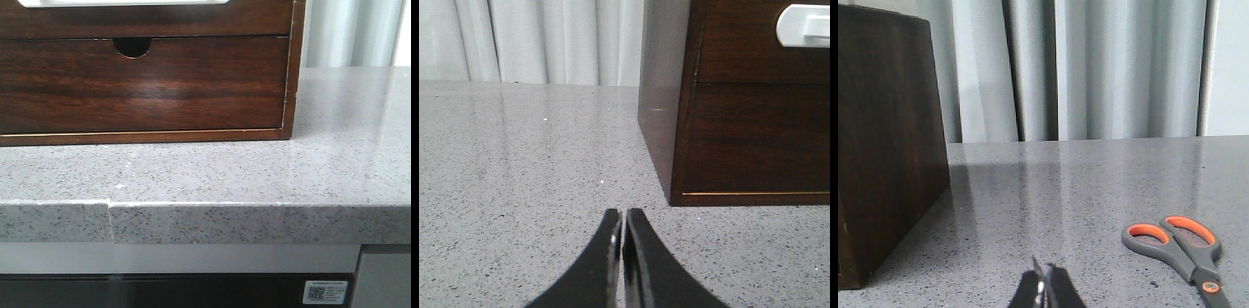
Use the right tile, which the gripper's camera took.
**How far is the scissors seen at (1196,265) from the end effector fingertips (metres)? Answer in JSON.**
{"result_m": 0.225}

